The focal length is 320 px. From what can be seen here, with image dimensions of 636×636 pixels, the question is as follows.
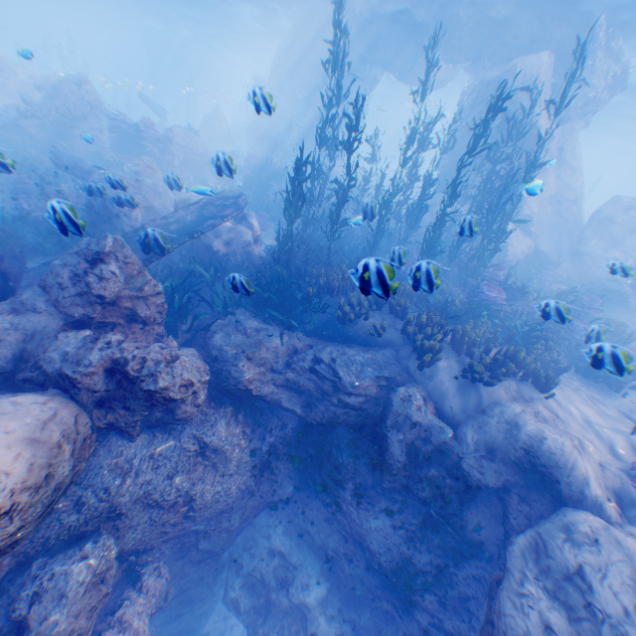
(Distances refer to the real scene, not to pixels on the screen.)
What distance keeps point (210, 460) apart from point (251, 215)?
8.76m

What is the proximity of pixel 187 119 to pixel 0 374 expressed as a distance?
4793 centimetres

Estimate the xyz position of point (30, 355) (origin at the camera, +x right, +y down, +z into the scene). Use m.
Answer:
(-4.70, 0.61, 5.20)

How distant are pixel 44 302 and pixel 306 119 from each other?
27764 mm

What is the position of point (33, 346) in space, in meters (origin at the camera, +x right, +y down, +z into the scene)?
(-4.69, 0.47, 5.24)

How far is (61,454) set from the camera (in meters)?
4.15

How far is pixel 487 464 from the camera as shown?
691cm

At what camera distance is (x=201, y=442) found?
6.93 m

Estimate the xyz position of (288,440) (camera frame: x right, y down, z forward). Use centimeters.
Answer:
(-80, 333, 864)

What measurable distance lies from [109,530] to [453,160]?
22933 millimetres

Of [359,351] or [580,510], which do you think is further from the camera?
[359,351]

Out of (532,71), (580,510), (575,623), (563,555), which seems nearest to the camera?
(575,623)

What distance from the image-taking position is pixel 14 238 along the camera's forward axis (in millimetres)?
8148

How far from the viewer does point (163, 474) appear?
21.0 feet

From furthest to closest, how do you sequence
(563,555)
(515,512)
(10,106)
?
1. (10,106)
2. (515,512)
3. (563,555)

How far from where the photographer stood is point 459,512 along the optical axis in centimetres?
737

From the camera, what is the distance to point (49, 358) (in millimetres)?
4926

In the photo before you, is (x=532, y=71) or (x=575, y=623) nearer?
(x=575, y=623)

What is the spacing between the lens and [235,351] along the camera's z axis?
7457 mm

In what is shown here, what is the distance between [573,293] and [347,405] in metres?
12.5

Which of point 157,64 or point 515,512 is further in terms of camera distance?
point 157,64

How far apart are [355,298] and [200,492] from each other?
6541 millimetres

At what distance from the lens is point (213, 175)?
20.0 meters
